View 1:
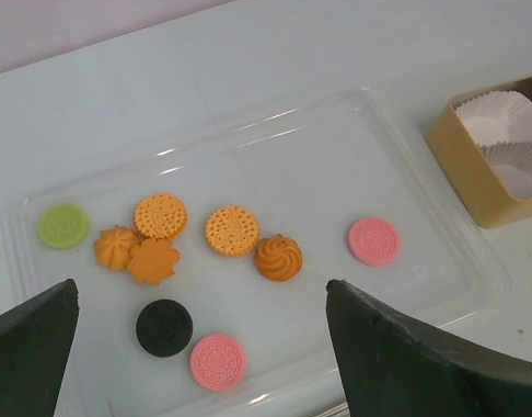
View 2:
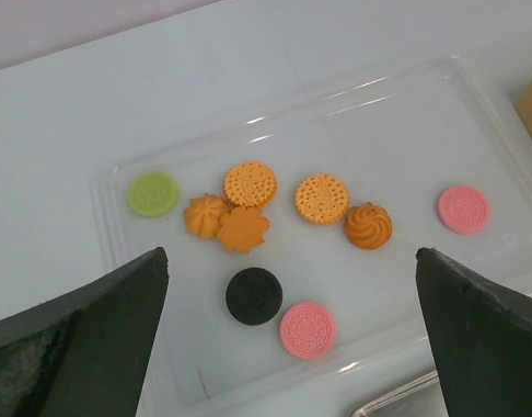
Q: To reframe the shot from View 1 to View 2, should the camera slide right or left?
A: left
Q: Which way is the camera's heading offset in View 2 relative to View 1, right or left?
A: left
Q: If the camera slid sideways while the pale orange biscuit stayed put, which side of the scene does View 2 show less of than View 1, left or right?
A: right
